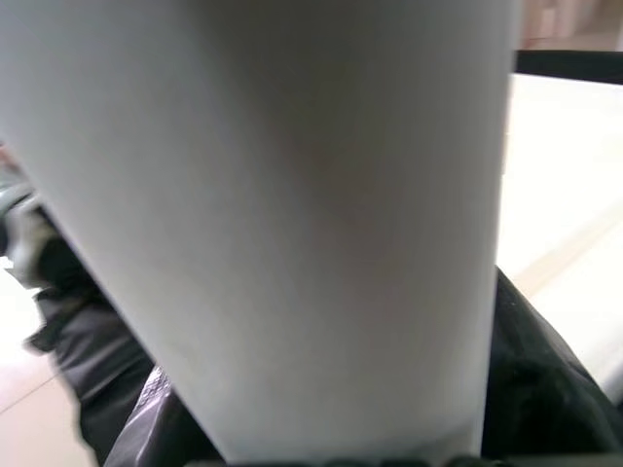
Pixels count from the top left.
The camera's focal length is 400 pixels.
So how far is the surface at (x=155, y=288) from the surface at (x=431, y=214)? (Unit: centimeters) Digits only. 4.0
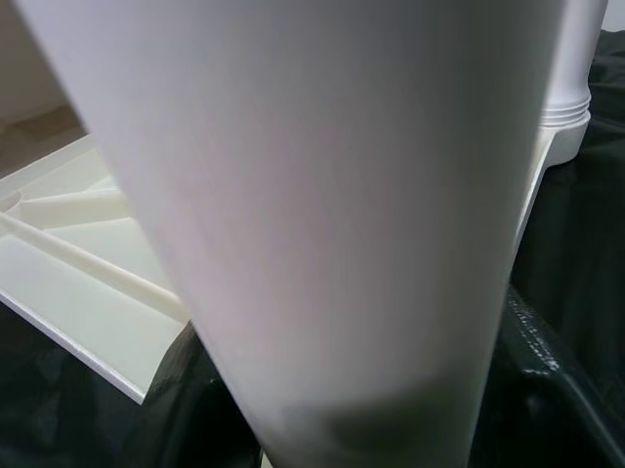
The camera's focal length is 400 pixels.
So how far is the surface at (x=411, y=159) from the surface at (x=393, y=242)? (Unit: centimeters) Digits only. 1.1
